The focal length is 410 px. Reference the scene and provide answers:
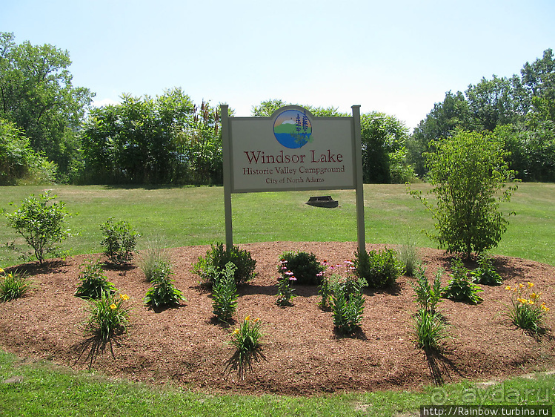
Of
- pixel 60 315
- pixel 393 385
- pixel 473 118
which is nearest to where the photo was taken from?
pixel 393 385

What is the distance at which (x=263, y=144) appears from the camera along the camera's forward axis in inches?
272

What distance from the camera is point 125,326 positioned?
14.6 feet

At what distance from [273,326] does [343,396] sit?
4.22 feet

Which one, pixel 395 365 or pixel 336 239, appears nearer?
pixel 395 365

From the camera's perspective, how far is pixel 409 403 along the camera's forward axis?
344cm

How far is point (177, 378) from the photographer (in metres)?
3.75

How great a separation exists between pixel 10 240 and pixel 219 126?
1998cm

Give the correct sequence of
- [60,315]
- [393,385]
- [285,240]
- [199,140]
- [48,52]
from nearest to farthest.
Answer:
1. [393,385]
2. [60,315]
3. [285,240]
4. [199,140]
5. [48,52]

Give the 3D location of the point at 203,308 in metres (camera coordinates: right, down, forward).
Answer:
(-0.94, 1.27, 5.16)

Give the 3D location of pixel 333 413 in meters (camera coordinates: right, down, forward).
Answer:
(0.45, 1.64, 3.26)

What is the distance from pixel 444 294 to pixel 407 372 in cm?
236

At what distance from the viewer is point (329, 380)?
368 centimetres

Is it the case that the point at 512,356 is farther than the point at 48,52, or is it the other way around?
the point at 48,52

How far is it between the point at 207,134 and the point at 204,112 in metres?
4.98

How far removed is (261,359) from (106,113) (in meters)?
23.1

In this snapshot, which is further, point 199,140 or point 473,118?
point 473,118

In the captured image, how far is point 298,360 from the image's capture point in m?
3.88

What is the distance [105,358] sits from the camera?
13.2 ft

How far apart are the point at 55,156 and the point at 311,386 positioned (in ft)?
157

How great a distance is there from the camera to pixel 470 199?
7.84m

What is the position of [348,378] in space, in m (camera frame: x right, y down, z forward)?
(0.65, 1.55, 3.72)

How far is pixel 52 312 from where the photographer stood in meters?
4.91
